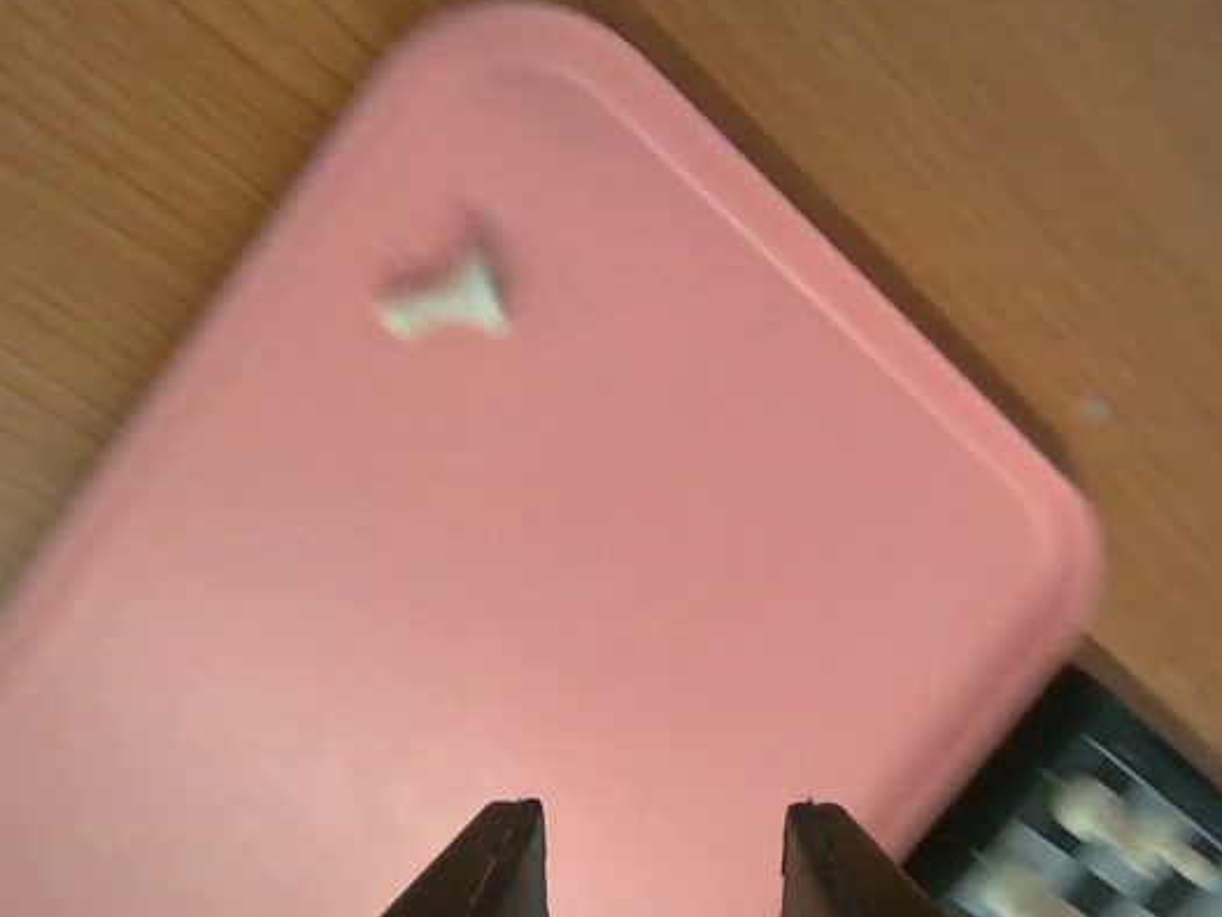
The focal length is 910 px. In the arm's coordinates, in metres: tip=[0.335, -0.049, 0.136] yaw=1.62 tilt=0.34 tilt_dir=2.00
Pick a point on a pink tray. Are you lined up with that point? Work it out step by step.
Pink tray: pixel (683, 559)
Where the gripper would land: (501, 523)
Gap right in the picture ≈ 0.043 m
Gap up in the picture ≈ -0.013 m
Picture right, in the arm's axes = (cos(yaw), sin(yaw)) = (cos(1.62), sin(1.62)) = (-0.049, 0.999)
Picture up, in the arm's axes = (-sin(yaw), cos(yaw)) = (-0.999, -0.049)
Move = gap right × picture right + gap up × picture up = 0.043 × (-0.049, 0.999) + (-0.013) × (-0.999, -0.049) = (0.011, 0.044) m
New position = tip + move = (0.335, -0.049) + (0.011, 0.044) = (0.346, -0.005) m
Distance to move = √(0.011² + 0.044²) = 0.045 m
Lined up (within 0.02 m)? 0.045 ≥ 0.02, so no
